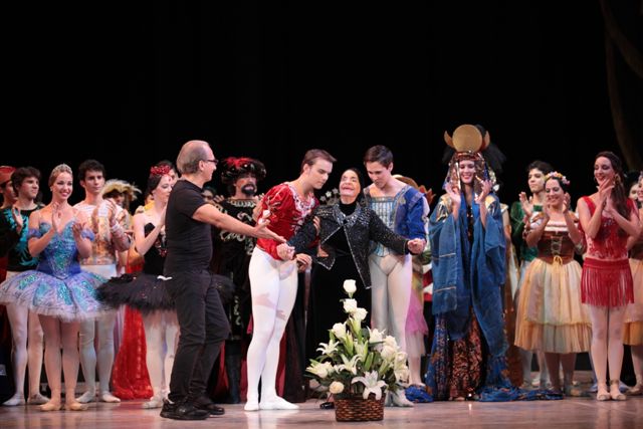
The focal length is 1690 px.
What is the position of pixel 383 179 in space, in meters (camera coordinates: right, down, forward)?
(0.39, -0.22, 10.71)

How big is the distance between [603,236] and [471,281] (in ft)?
3.00

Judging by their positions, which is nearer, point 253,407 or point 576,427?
point 576,427

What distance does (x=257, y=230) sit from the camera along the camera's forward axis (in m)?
9.00

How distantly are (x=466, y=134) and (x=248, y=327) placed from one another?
1968mm

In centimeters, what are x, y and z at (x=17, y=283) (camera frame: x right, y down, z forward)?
(-189, 43, 1053)

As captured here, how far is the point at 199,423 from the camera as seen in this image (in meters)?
8.89

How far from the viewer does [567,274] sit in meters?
11.4

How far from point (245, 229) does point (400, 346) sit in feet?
5.50

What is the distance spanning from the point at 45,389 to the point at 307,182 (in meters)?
3.44

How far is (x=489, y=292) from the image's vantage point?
11.1 metres

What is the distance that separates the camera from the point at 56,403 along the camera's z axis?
10310 mm

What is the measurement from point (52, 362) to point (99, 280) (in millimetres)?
814

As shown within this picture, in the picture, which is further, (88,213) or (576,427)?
(88,213)

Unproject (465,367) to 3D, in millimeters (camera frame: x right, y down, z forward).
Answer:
(948, 1004, 11103)

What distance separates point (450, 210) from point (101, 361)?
8.45 ft

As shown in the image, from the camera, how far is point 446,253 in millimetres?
11199

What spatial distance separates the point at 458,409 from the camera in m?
10.0

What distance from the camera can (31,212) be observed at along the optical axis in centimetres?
1166

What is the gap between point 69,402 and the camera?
10.3m

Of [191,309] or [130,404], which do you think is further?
[130,404]
